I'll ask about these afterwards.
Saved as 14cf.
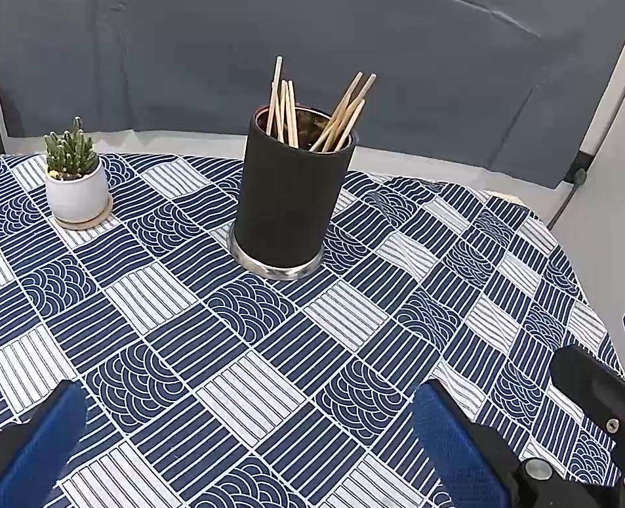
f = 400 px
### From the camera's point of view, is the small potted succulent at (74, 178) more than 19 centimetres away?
yes

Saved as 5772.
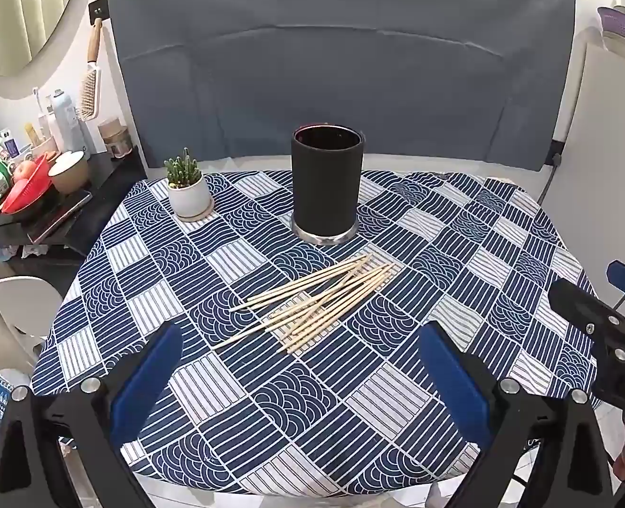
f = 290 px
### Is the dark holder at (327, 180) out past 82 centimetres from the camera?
no

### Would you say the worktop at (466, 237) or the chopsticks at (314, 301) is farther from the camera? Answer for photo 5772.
worktop

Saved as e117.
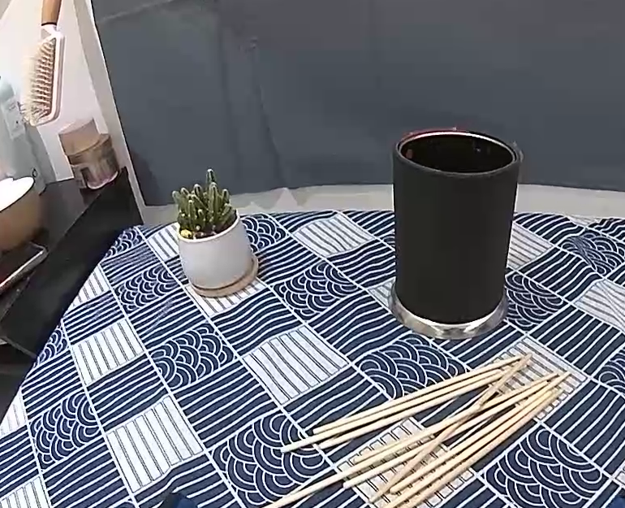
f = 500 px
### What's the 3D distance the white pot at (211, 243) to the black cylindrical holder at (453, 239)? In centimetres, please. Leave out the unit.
24.1

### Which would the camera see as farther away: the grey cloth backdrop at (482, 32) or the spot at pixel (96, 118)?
spot at pixel (96, 118)

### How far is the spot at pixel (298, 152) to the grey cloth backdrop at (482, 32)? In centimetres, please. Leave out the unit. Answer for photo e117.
29.2

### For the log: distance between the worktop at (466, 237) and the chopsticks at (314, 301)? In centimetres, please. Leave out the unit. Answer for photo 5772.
31.4

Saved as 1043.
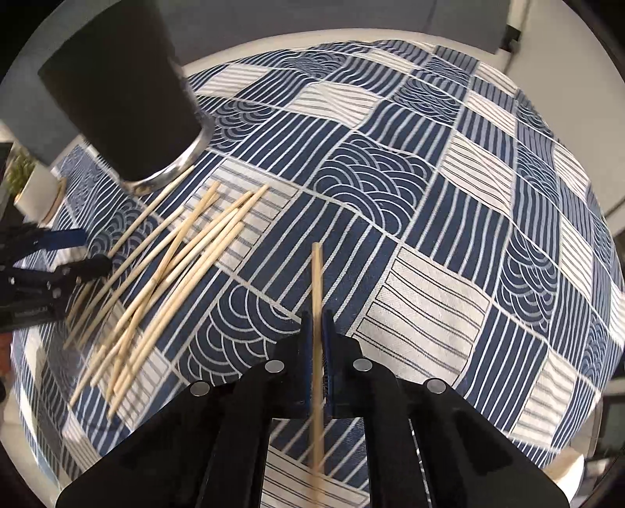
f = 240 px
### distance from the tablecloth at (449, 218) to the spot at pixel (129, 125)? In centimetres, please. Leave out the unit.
23.8

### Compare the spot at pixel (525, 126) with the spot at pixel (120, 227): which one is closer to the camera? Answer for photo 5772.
spot at pixel (120, 227)

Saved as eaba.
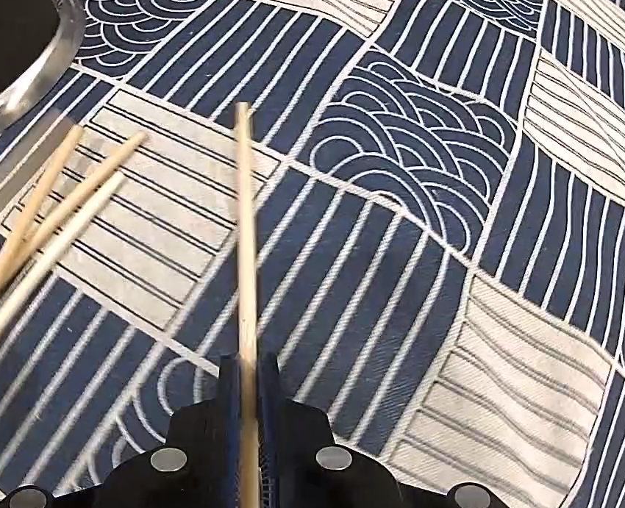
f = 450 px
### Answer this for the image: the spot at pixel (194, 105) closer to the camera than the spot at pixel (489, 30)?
yes

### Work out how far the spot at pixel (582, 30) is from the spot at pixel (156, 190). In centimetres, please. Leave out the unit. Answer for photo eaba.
27.2

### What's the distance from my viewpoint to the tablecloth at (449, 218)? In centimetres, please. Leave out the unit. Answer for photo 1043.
14.6

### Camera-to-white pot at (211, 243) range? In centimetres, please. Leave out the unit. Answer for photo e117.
50.4

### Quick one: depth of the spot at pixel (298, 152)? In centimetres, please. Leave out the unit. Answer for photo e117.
69.1

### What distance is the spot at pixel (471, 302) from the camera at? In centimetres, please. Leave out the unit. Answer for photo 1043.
12.5

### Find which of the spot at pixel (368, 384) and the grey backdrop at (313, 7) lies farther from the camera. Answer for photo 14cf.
grey backdrop at (313, 7)

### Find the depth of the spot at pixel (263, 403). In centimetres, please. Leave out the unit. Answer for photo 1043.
6.2

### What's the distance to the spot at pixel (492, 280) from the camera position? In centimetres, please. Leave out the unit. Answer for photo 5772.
41.2

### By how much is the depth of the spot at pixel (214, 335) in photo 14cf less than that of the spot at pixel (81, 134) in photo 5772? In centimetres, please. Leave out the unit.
17.0

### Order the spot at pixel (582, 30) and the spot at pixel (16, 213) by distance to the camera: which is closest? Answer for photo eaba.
spot at pixel (16, 213)

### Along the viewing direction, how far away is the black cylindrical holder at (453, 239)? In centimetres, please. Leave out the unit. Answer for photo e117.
39.4

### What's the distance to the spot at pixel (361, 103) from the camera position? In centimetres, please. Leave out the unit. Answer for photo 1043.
19.2

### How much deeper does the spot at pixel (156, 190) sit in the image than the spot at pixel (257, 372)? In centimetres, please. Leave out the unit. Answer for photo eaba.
2.9

